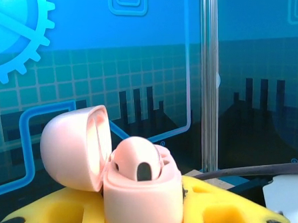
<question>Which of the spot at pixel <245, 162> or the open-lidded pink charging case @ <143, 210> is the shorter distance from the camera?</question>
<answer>The open-lidded pink charging case @ <143, 210>.</answer>
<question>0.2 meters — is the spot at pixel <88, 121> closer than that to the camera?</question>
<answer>Yes.</answer>
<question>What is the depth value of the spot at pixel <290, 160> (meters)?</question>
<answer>About 0.690 meters.</answer>
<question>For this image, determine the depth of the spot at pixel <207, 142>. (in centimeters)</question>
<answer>About 85.0 centimeters.</answer>
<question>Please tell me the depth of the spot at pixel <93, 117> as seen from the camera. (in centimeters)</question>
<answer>About 7.9 centimeters.</answer>
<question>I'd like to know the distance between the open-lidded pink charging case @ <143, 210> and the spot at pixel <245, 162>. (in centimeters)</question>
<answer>About 80.1 centimeters.</answer>
